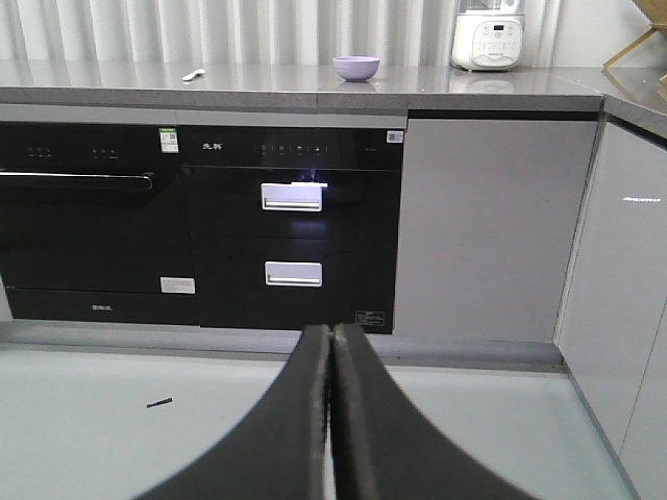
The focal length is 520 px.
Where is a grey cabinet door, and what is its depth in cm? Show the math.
Position in the image: (491, 219)
Edges: (399, 224), (573, 234)
Size in pixels = sqrt((573 - 399)^2 + (234 - 224)^2) = 174 px
True size ≈ 45.9 cm
Depth = focal length * true size / size in pixels = 520 * 45.9 / 174 = 137.2 cm
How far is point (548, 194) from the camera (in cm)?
134.1
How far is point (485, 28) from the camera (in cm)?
157.3
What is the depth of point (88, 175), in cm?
140.2
